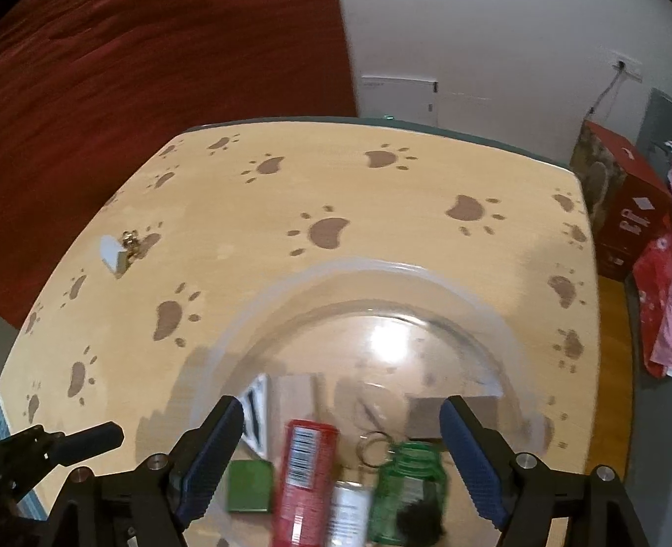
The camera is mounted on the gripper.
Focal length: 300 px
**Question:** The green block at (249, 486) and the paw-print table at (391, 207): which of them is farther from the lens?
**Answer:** The paw-print table is the farther one.

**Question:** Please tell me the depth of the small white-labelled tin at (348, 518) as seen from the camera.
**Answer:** Approximately 128 millimetres.

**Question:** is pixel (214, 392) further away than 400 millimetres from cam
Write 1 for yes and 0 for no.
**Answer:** 0

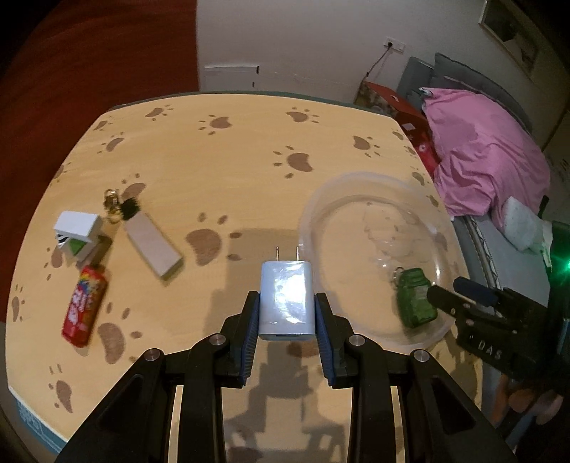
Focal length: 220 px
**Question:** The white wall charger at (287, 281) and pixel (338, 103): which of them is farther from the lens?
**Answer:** Pixel (338, 103) is the farther one.

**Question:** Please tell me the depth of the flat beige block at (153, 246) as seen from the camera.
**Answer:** Approximately 202 millimetres.

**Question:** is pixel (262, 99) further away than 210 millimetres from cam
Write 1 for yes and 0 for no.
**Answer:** 1

